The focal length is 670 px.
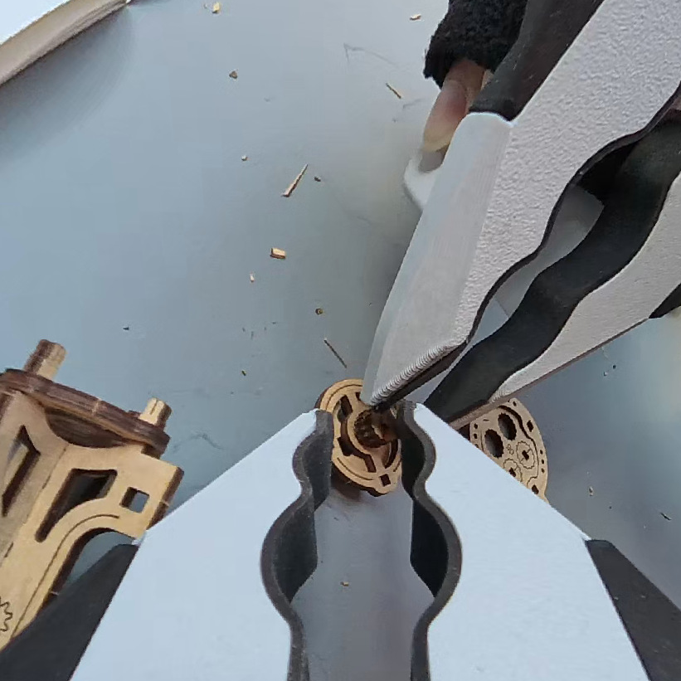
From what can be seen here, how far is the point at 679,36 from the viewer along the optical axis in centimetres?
14.2

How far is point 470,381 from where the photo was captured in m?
0.158

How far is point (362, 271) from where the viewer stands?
0.688ft

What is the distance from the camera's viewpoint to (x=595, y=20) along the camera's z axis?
13.4 centimetres

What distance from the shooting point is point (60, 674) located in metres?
0.071

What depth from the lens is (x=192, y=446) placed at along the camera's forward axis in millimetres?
144

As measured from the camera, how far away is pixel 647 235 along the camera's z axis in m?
0.156

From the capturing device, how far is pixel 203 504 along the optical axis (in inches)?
3.98

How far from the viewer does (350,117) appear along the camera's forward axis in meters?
0.241
